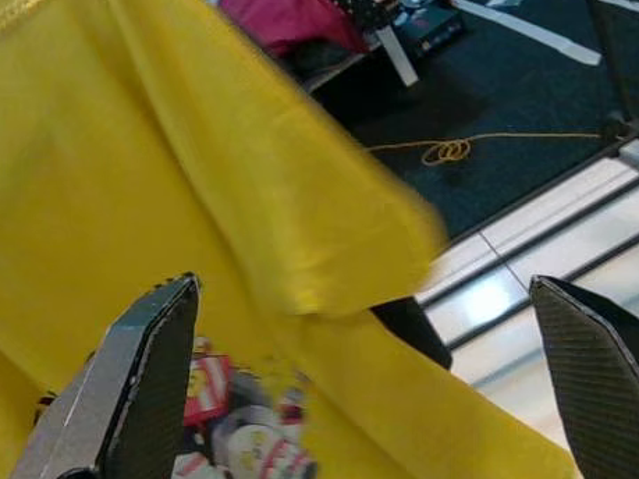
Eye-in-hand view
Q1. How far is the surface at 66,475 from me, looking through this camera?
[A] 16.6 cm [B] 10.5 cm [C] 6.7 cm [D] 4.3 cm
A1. [C]

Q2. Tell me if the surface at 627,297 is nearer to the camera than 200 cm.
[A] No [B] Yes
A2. [B]

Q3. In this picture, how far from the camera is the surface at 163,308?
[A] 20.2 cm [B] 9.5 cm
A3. [B]

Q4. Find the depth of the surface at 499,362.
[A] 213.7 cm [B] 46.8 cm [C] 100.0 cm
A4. [C]

